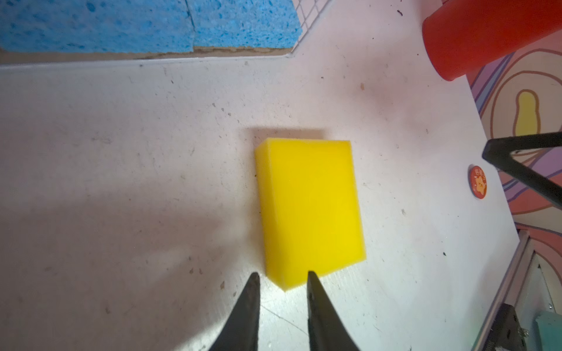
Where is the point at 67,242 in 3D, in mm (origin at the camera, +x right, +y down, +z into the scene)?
(-100, 31, 91)

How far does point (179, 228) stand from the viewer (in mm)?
113

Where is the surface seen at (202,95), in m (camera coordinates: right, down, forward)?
(-0.054, -0.048, 0.131)

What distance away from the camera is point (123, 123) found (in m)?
0.108

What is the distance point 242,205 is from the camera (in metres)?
0.133

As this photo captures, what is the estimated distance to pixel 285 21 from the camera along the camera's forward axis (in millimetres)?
138

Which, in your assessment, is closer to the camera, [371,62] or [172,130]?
[172,130]

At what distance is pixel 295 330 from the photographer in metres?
0.137

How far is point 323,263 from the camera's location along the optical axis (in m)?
0.125

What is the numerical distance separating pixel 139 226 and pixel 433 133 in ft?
1.118

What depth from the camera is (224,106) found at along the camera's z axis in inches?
5.41

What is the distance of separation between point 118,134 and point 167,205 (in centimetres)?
4.4

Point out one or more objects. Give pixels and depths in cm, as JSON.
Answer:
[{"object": "yellow sponge", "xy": [310, 209], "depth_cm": 12.7}]

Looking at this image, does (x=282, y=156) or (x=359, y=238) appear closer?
(x=282, y=156)

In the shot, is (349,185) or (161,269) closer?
(161,269)

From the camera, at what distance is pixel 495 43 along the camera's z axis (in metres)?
0.258

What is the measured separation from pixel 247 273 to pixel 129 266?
0.210 ft

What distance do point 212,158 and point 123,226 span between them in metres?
0.057
